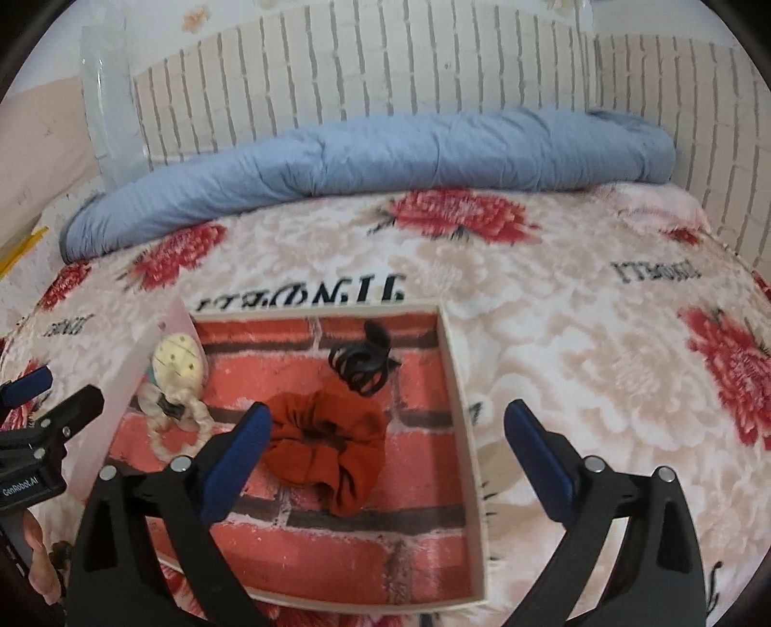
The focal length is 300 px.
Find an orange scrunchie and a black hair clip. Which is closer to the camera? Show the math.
Orange scrunchie: at (349, 458), depth: about 16.3 cm
Black hair clip: at (362, 364), depth: about 21.6 cm
Depths: 16.3 < 21.6
Closer: orange scrunchie
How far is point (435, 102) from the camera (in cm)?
81.9
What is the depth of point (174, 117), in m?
0.71
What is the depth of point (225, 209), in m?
0.59
